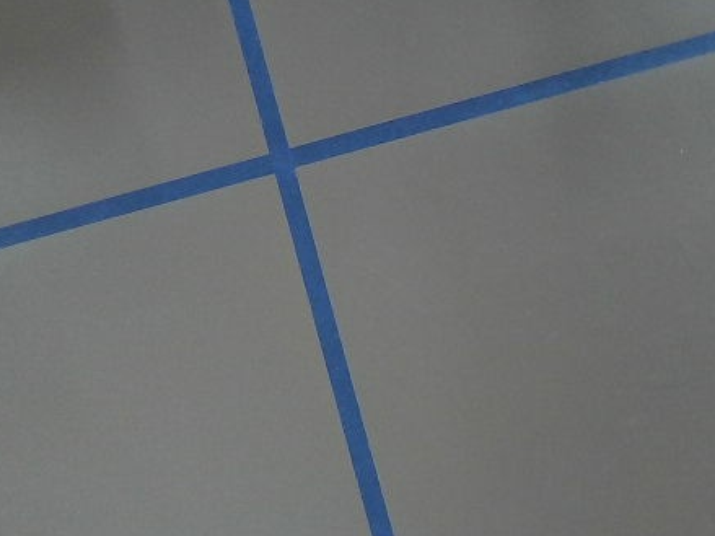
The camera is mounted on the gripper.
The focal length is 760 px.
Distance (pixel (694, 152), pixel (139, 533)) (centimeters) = 31.7
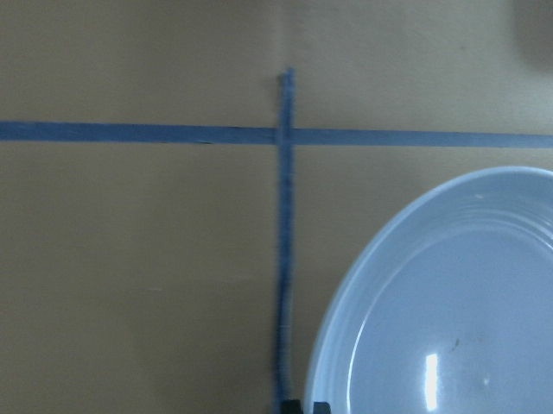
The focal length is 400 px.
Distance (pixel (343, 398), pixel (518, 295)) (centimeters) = 10.4
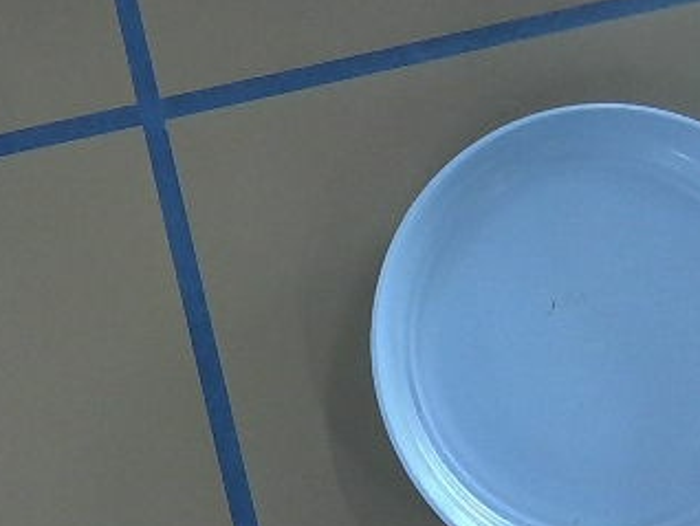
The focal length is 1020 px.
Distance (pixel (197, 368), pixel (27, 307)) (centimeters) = 7.5
